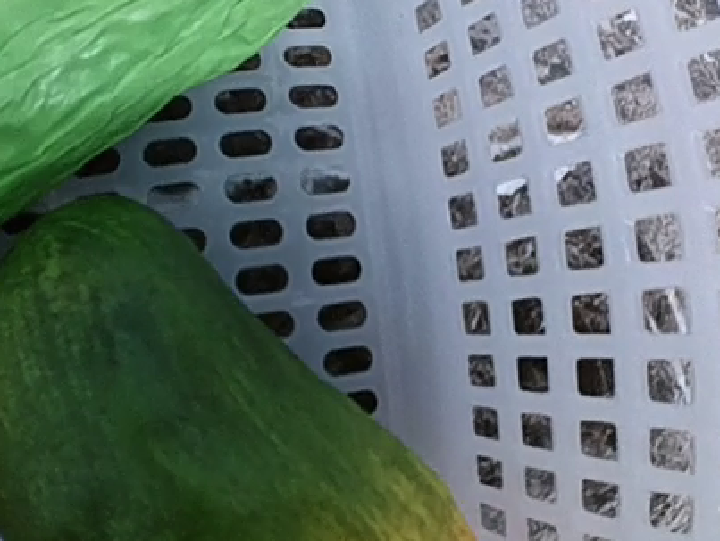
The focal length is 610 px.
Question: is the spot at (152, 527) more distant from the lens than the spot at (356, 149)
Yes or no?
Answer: no

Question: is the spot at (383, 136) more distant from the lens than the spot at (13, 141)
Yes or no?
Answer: yes

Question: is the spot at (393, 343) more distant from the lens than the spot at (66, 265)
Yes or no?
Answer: yes

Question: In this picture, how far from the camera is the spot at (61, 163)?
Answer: Approximately 3.6 in.

